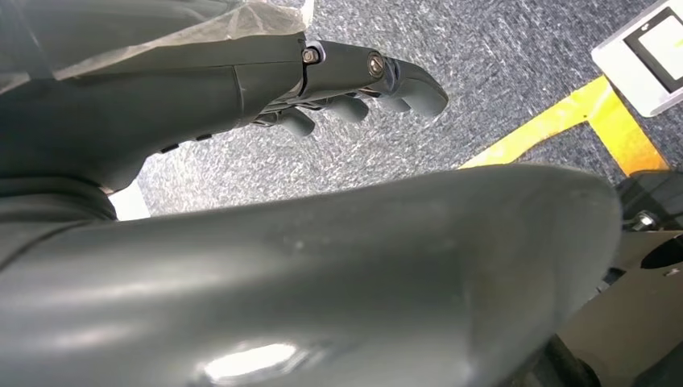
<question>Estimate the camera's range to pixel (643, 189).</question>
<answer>537 millimeters</answer>
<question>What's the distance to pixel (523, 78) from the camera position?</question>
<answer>628 millimeters</answer>
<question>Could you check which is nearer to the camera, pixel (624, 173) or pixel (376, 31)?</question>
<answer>Pixel (624, 173)</answer>
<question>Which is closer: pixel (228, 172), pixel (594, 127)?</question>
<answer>Pixel (594, 127)</answer>
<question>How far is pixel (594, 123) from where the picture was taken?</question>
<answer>578 millimeters</answer>
